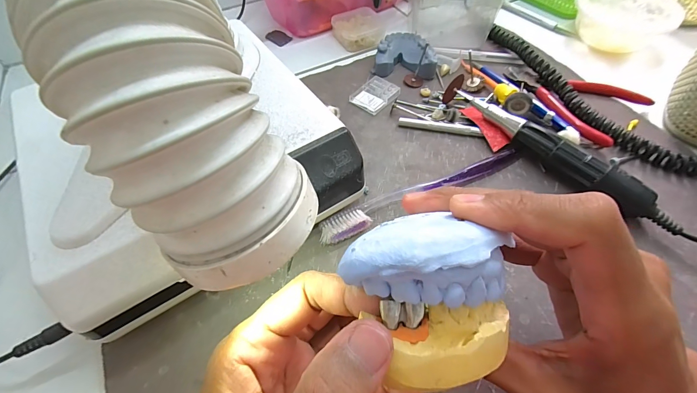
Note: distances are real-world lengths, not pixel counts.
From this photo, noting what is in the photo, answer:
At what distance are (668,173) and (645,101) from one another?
3.45 inches

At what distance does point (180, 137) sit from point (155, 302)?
14.9 cm

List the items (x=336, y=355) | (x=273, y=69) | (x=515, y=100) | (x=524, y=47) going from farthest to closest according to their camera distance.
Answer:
(x=524, y=47)
(x=515, y=100)
(x=273, y=69)
(x=336, y=355)

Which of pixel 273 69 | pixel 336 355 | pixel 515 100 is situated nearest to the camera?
pixel 336 355

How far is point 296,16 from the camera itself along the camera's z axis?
0.402 m

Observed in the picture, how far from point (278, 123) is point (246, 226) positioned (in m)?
0.132

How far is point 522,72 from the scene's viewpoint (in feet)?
1.167

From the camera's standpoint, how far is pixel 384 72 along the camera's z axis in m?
0.358

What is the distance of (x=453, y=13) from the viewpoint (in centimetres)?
42.1

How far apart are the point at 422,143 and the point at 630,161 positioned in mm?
182

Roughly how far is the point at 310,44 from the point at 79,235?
32.5 centimetres

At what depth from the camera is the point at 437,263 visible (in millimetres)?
107

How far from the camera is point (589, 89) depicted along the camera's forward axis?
34.5 cm

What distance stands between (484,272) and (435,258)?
0.020m

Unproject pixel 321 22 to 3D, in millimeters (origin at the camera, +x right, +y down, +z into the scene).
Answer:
(-34, -219, 416)

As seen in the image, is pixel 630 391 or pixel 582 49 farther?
pixel 582 49

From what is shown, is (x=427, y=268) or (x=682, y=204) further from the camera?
(x=682, y=204)

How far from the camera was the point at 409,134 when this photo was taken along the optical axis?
0.313 m

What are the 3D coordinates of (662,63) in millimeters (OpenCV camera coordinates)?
(357, -151, 375)

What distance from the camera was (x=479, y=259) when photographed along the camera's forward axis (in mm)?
109

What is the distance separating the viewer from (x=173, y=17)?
3.61 inches

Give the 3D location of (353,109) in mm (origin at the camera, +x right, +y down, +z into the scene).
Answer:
(6, -88, 334)
